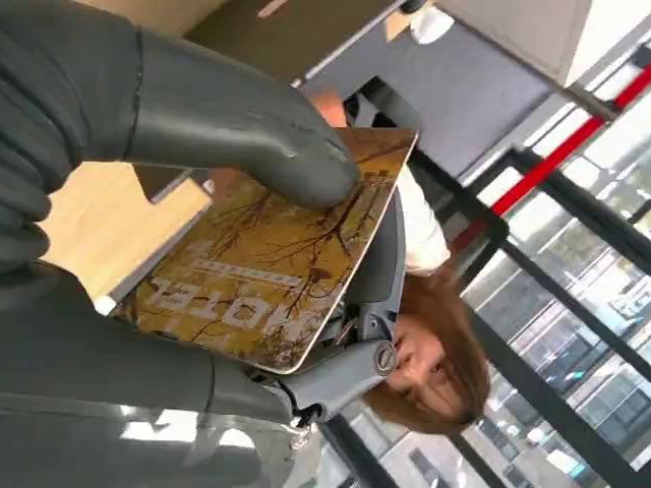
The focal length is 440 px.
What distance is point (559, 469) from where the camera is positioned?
2480mm

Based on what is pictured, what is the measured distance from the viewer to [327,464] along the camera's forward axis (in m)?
2.900

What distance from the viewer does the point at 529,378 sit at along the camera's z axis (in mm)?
2662

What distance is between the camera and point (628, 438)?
242.1 centimetres

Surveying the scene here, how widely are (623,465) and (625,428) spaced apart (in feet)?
0.655

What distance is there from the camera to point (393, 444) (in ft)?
9.241

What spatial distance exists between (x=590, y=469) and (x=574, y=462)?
9.0 cm

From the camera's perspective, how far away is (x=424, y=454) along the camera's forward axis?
2742mm

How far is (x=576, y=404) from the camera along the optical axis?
8.391ft

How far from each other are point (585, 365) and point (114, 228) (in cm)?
283.2

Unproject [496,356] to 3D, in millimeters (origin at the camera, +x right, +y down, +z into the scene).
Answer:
(1099, 721, 2754)

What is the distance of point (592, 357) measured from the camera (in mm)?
2588

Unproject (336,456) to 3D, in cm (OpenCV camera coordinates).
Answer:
(7.3, 141.7, 290.2)

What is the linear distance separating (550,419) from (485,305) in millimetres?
780
